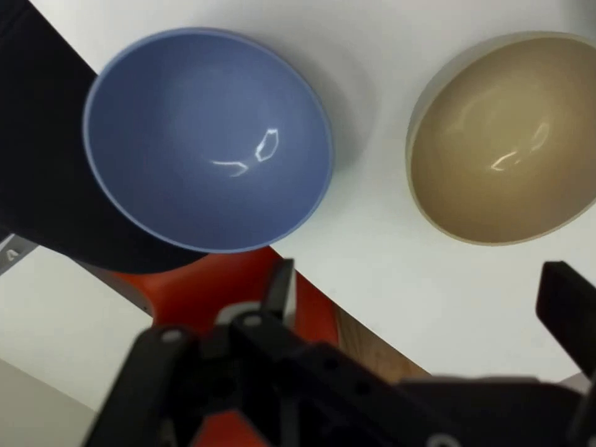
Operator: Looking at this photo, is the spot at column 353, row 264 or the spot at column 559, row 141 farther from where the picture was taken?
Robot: spot at column 353, row 264
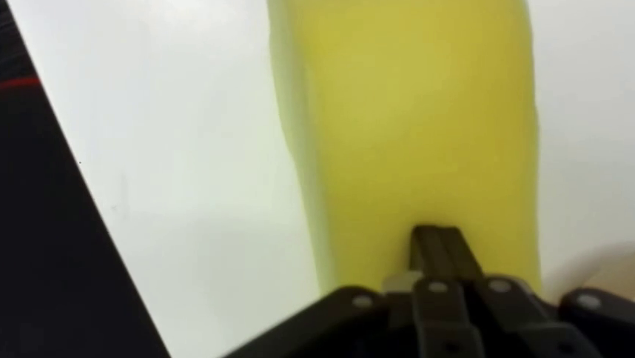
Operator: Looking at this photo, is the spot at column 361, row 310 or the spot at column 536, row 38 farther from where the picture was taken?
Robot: spot at column 536, row 38
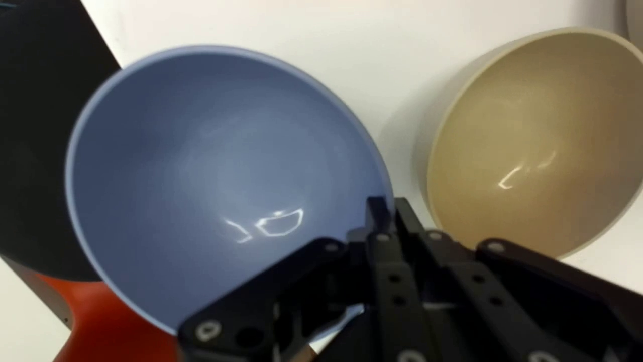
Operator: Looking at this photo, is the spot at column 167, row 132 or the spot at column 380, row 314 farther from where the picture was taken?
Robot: spot at column 167, row 132
